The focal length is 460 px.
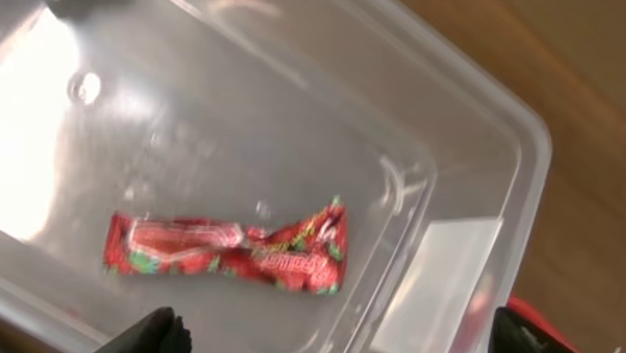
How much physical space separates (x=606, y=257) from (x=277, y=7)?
318 millimetres

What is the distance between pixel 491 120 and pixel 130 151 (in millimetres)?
198

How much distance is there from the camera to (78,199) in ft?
0.83

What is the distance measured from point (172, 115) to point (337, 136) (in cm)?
10.4

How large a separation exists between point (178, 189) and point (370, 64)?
0.429 feet

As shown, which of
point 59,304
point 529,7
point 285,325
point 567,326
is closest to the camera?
point 59,304

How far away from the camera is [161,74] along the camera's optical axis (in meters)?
0.28

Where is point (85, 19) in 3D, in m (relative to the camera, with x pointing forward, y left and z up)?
(0.273, 0.133, 0.092)

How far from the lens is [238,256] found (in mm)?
258

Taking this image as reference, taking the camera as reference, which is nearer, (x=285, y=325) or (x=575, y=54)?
(x=285, y=325)

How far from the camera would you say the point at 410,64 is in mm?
233

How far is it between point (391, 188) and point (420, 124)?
1.96 inches

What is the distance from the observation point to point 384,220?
0.990 ft

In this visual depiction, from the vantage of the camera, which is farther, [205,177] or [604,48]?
[604,48]

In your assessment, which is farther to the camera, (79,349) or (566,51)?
(566,51)

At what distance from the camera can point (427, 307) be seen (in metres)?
0.23

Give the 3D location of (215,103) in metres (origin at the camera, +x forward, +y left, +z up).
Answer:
(0.285, 0.060, 0.045)

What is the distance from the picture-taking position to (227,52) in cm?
29.4

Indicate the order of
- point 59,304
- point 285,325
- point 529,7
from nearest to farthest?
point 59,304 → point 285,325 → point 529,7

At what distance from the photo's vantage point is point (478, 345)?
0.18 meters

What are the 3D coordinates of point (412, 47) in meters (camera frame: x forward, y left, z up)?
(0.223, -0.049, 0.064)

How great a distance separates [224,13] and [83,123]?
0.353ft

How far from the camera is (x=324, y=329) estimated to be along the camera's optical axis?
0.27 m
